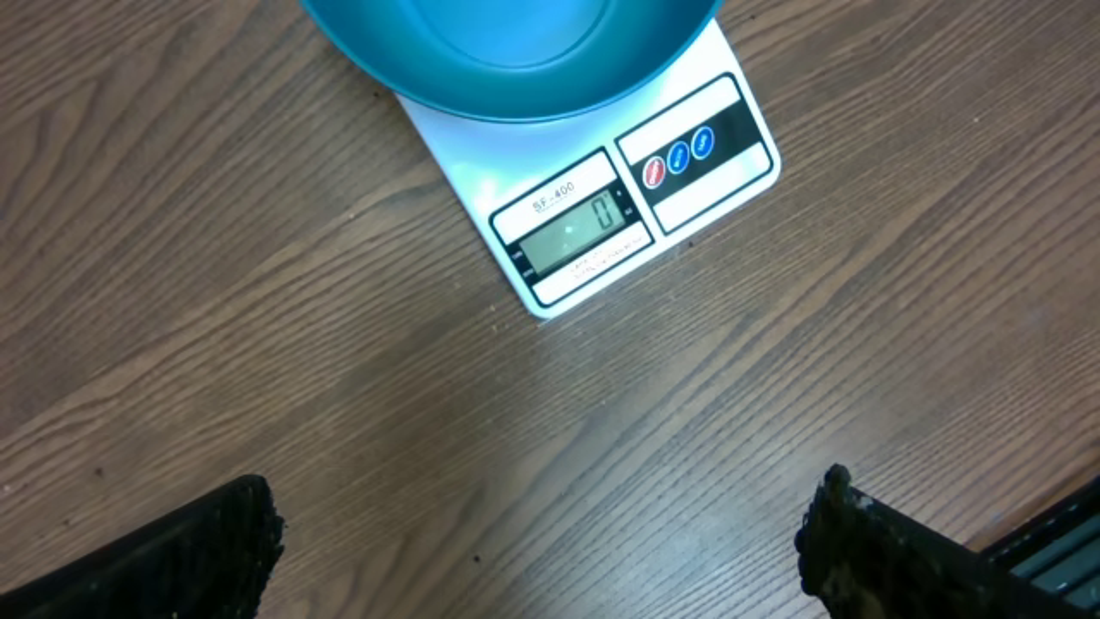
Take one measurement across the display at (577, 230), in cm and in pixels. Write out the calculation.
Real size ≈ 5.2 cm
Edges: (530, 259), (618, 206)
Size in the image = √((618 − 530)² + (259 − 206)²) = 103 px
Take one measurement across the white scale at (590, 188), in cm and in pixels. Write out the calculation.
Real size ≈ 15.1 cm
Edges: (469, 213), (733, 55)
Size in the image = √((733 − 469)² + (213 − 55)²) = 308 px
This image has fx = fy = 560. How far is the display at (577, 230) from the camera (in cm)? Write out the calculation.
Depth = focal length × real size ÷ size in the image = 560 × 5.2 ÷ 103 = 28.3 cm
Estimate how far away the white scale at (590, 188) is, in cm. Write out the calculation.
Depth = focal length × real size ÷ size in the image = 560 × 15.1 ÷ 308 = 27.5 cm
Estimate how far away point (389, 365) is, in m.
0.299
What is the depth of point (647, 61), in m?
0.214
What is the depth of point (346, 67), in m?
0.282
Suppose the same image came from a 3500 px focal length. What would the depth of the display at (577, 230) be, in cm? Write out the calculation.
Depth = focal length × real size ÷ size in the image = 3500 × 5.2 ÷ 103 = 176.7 cm
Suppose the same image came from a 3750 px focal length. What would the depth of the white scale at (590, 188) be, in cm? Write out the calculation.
Depth = focal length × real size ÷ size in the image = 3750 × 15.1 ÷ 308 = 183.8 cm
